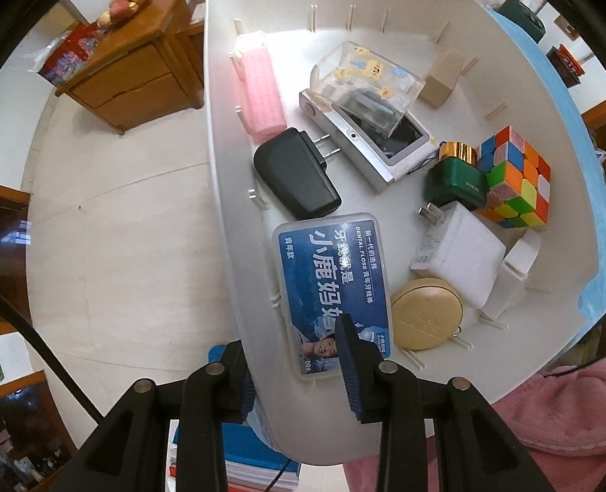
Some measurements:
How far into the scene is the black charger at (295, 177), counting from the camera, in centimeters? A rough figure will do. 28 centimeters
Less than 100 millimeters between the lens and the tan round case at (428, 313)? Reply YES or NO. NO
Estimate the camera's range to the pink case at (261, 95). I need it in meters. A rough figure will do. 0.29 meters
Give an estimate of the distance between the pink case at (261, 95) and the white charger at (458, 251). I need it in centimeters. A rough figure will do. 32 centimeters
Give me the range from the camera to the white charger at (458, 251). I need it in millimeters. 263 millimeters
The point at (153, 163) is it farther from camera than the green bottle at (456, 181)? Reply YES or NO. YES
